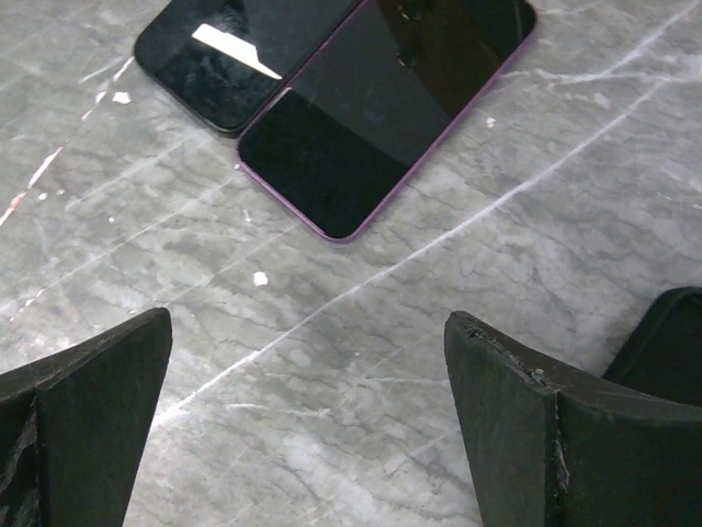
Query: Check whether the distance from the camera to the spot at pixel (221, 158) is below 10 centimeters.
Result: no
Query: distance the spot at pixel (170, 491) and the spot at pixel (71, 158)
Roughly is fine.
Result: Best guess: 16 centimeters.
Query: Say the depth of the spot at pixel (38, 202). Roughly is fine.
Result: It's 22 centimeters away.
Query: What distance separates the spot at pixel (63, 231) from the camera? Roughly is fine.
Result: It's about 22 centimeters away.
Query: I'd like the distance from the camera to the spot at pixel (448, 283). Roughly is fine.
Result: Depth: 22 centimeters.
